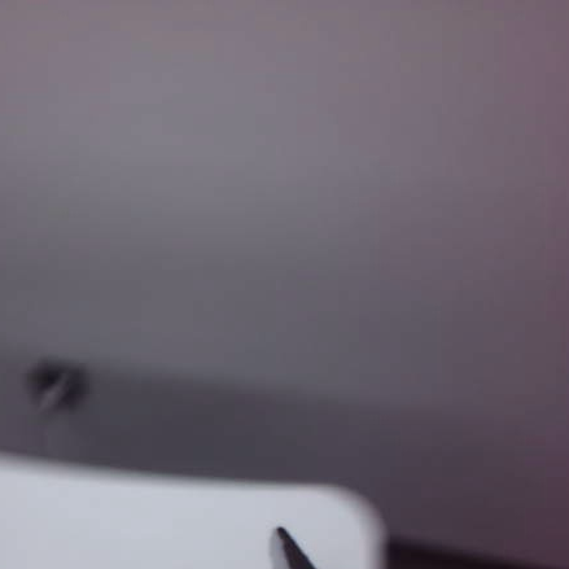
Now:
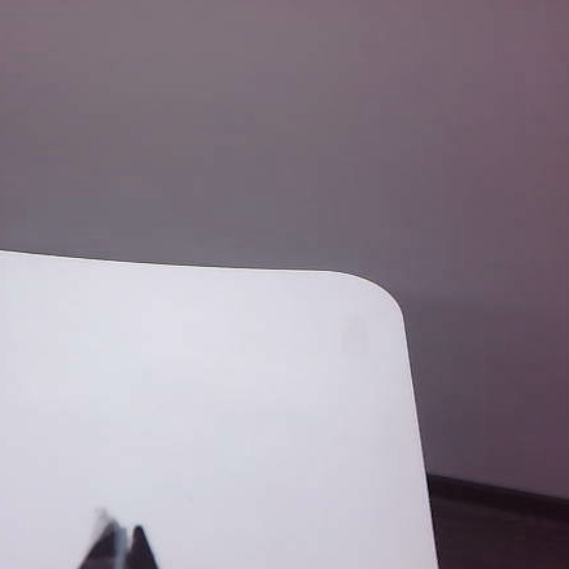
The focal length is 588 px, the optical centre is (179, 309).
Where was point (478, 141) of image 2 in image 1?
[499, 299]
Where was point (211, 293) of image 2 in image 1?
[240, 518]
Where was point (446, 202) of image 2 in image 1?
[470, 344]
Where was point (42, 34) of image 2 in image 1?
[88, 204]
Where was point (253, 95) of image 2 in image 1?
[281, 256]
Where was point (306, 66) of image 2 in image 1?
[330, 237]
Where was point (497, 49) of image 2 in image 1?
[513, 230]
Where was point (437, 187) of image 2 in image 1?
[460, 332]
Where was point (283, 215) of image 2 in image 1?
[314, 346]
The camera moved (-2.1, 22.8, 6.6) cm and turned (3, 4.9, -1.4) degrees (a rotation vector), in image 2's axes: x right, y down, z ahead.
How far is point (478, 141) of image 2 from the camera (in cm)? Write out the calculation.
In image 1: (499, 299)
Lens distortion: small
Corrected for the turn = (499, 299) rotated by (-3, -4.9, 1.4) degrees = (437, 337)
Parallax in y = 337 - 141 = 196 px
Pixels from centre = 337 - 309 = 28 px
Depth = (focal length * move down - pixels from centre * move ahead) / parallax = (588 * 22.8 - 28 * 6.6) / 196 = (13406.4 - 184.8) / 196 = 13221.6 / 196 = 67.5 cm
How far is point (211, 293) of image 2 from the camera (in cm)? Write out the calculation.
In image 1: (240, 518)
Lens distortion: small
Corrected for the turn = (240, 518) rotated by (-3, -4.9, 1.4) degrees = (185, 553)
Parallax in y = 553 - 293 = 260 px
Pixels from centre = 553 - 309 = 244 px
Depth = (focal length * move down - pixels from centre * move ahead) / parallax = (588 * 22.8 - 244 * 6.6) / 260 = (13406.4 - 1610.4) / 260 = 11796 / 260 = 45.4 cm
